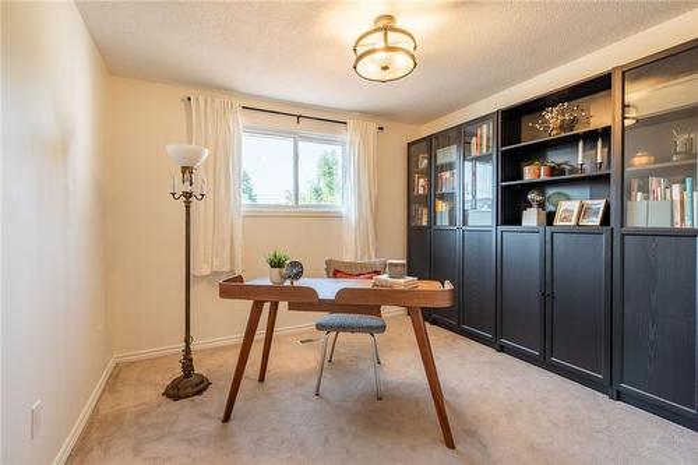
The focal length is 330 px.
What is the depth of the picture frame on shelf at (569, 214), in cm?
255.7
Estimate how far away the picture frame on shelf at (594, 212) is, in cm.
238.1
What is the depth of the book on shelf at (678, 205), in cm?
192.9
